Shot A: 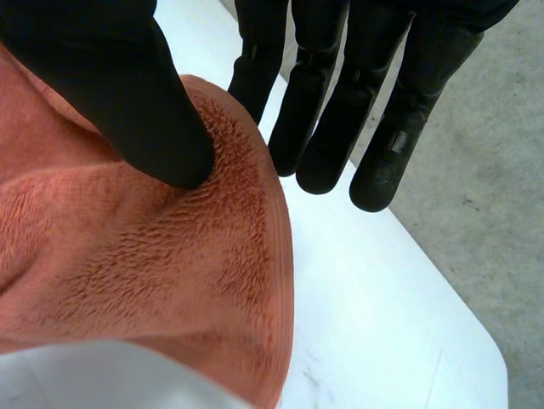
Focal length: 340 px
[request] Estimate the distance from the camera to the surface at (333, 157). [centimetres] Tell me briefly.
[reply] About 12.5 cm.
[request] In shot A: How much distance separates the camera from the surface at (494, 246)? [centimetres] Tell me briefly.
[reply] Roughly 51.8 cm.
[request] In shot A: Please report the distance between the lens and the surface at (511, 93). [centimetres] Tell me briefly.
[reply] 46.3 cm.
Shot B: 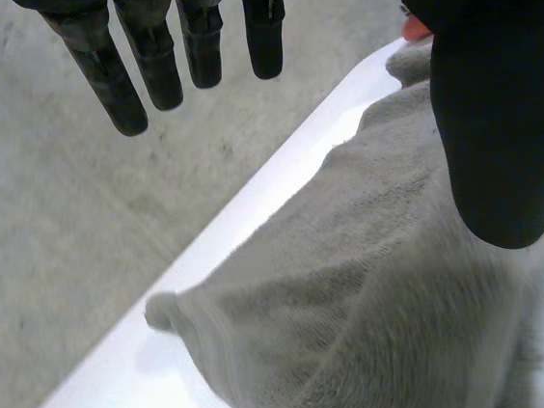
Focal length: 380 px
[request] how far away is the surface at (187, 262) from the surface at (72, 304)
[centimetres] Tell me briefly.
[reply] Somewhere around 18.1 cm.
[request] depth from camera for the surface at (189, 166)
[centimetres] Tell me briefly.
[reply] 67.4 cm from the camera.
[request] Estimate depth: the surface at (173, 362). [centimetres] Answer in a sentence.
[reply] That's 35.3 cm.
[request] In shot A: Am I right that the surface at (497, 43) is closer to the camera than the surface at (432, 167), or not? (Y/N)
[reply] Y
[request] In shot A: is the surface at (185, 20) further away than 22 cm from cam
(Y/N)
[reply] Y
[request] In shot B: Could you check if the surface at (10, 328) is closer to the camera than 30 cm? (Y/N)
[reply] N
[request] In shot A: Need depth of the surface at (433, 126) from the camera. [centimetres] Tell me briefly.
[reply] About 52.8 cm from the camera.
